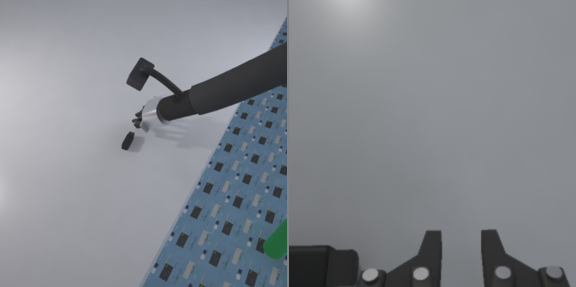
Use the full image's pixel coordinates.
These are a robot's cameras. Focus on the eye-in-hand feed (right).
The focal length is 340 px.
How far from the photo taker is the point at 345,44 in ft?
0.589

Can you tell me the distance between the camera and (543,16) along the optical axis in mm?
193

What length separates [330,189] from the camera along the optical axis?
0.487 ft

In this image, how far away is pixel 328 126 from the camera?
161 mm

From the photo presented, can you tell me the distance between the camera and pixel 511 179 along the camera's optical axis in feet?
0.501

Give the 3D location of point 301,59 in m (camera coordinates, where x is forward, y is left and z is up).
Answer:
(0.175, 0.064, 0.041)

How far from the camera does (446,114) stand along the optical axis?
16.5 cm

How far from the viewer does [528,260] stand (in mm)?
138

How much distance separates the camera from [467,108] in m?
0.167

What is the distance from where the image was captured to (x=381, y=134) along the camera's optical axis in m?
0.160
